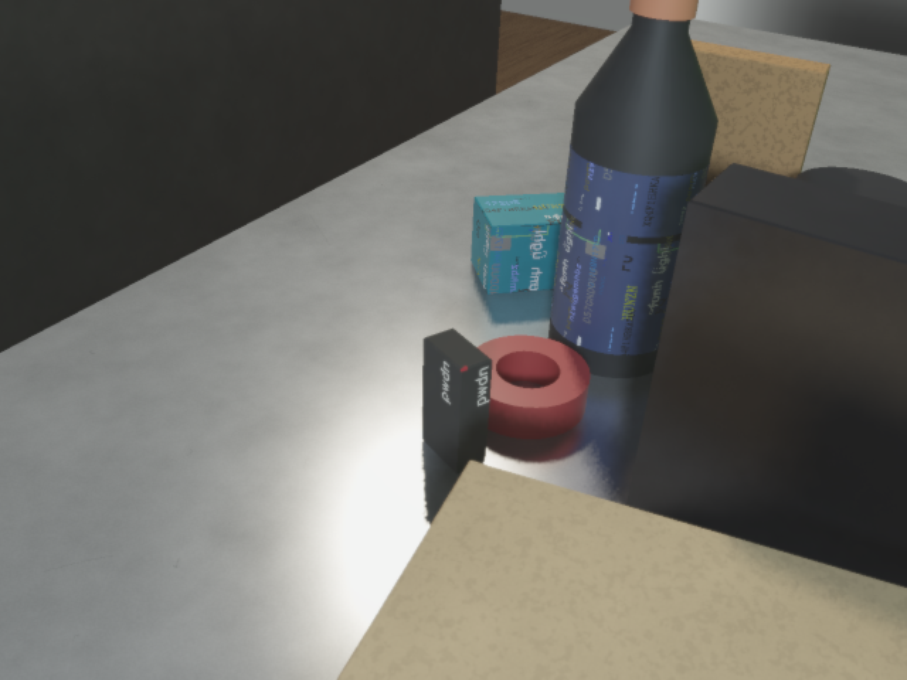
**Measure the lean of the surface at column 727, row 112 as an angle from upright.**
about 0°

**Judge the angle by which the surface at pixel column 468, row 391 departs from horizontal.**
about 90°

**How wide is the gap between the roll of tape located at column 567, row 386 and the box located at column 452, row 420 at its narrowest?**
about 0.014 m

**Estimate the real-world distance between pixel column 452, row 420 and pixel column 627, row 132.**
about 0.149 m

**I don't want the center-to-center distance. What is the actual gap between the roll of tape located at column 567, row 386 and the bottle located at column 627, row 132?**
about 0.010 m

